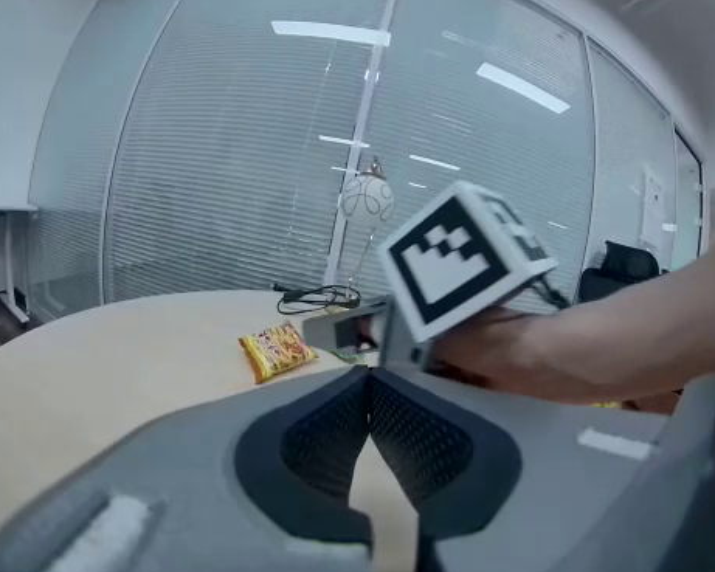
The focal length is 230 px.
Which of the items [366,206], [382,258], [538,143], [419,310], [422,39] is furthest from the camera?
[538,143]

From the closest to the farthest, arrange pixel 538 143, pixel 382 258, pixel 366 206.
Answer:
pixel 382 258 < pixel 366 206 < pixel 538 143

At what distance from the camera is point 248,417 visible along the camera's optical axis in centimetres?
6.8

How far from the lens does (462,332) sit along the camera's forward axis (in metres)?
0.13

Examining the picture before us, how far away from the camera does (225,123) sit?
683 millimetres

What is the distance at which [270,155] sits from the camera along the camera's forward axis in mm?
717

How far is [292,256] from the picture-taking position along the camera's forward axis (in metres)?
0.79

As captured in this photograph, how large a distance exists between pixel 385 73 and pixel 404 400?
3.256 ft

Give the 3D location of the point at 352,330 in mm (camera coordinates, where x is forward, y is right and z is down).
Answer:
(178, -4, 34)

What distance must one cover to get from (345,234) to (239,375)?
0.58m

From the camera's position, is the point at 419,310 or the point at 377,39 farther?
the point at 377,39

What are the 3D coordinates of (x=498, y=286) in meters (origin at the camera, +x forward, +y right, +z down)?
(0.095, 0.063, 0.001)

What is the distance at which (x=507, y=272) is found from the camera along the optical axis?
0.09 meters

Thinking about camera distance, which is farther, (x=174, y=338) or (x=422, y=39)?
(x=422, y=39)

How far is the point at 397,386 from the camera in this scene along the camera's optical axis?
9.1 cm

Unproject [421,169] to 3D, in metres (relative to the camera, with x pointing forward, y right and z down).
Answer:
(0.730, 0.221, -0.400)

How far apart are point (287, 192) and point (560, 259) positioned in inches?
44.81

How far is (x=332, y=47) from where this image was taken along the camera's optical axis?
0.62m

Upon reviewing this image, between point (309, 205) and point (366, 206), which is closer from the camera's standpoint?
point (366, 206)

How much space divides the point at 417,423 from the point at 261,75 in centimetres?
108.5

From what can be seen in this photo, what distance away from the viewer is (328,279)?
0.81m

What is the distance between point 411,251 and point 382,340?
58 millimetres

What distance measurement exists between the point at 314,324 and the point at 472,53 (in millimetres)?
1170
